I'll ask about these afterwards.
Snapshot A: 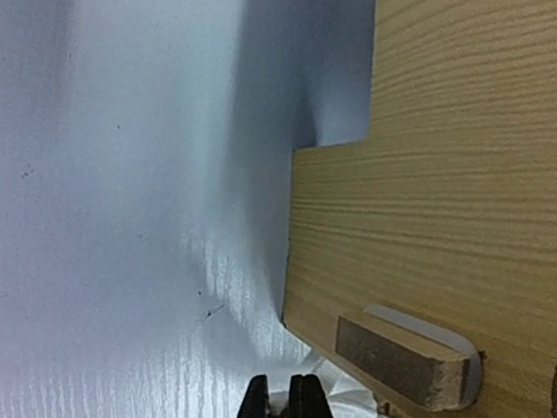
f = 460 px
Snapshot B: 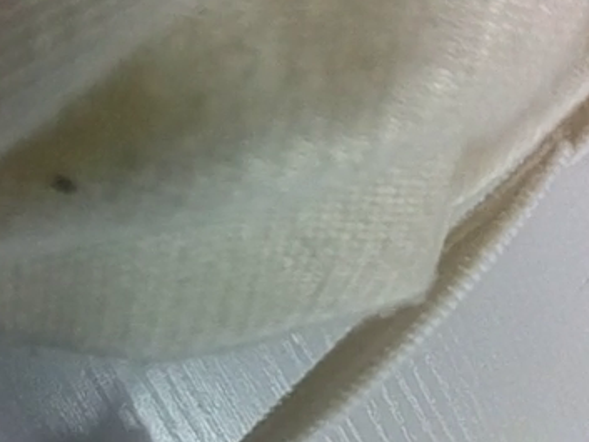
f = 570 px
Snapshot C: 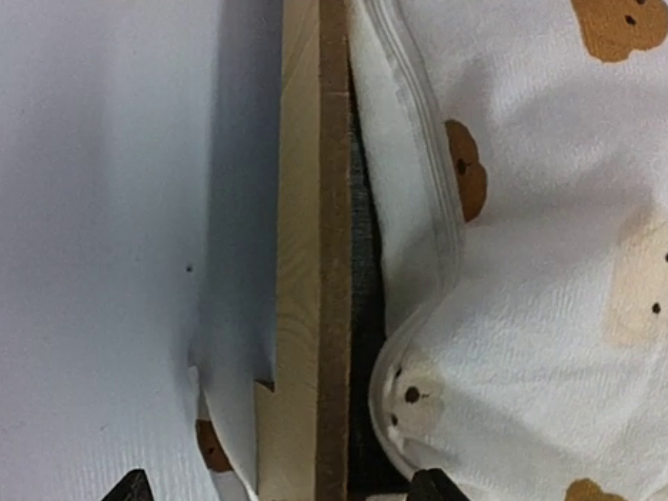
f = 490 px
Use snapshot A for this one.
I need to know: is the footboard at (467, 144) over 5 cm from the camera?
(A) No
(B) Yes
(B)

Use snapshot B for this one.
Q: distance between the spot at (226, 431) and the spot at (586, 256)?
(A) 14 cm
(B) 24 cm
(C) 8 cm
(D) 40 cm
(A)

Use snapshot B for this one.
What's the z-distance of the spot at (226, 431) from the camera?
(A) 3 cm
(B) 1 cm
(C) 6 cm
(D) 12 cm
(D)

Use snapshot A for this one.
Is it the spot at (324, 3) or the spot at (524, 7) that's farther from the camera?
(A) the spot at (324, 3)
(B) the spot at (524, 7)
(A)

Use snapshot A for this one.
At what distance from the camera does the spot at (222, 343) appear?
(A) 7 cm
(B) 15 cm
(B)

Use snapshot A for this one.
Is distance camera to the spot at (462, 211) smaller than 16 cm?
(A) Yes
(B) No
(A)

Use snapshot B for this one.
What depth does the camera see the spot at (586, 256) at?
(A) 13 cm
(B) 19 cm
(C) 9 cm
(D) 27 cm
(B)

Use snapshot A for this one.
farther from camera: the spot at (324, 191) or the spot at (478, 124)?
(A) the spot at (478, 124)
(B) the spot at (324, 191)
(B)

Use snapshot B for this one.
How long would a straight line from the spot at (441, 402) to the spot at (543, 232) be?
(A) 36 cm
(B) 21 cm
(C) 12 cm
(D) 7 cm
(D)

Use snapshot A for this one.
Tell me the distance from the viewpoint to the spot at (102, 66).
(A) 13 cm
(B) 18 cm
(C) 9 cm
(A)

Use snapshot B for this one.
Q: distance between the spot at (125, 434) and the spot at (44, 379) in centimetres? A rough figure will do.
2 cm

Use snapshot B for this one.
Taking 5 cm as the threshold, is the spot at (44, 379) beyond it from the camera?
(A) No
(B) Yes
(B)

